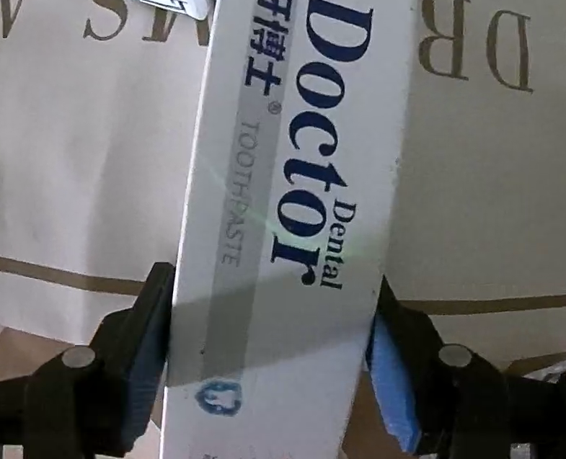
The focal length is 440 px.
Camera-to-surface at (311,150) range, in centimeters?
=> 9.1 cm.
Taking depth into account, what's the distance between the surface at (242,396) and the surface at (458,86), in centimeters?
=> 10.4 cm.
What's the distance to the surface at (508,237) from the camera position, in centimeters?
=> 12.9 cm.
The surface at (475,299) closer than 6 cm to the lens? Answer yes or no.
=> No.
Give me the depth of the surface at (242,396). [centimeters]
=> 9.8 cm.
How far is the surface at (406,413) from where the picture was taken, in centimeters?
=> 7.3 cm.
